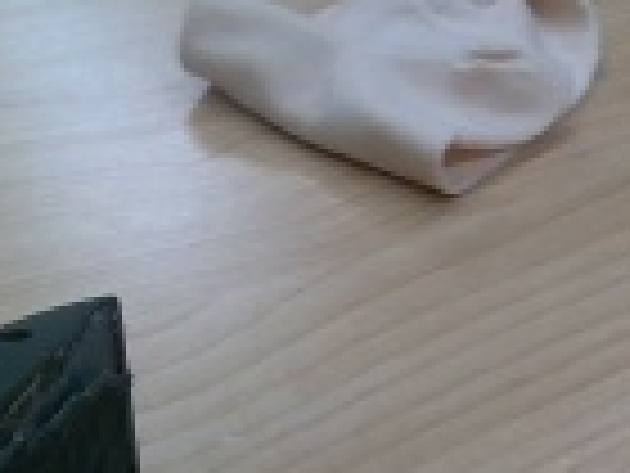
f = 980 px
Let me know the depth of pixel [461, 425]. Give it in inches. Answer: Estimated at 7.1 in.
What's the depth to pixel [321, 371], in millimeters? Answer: Roughly 192 mm.
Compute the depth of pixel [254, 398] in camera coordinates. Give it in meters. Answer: Roughly 0.187 m from the viewpoint.
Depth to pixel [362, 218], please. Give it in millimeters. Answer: Estimated at 229 mm.
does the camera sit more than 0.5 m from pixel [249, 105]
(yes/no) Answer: No.
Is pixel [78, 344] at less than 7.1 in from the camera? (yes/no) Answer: Yes.
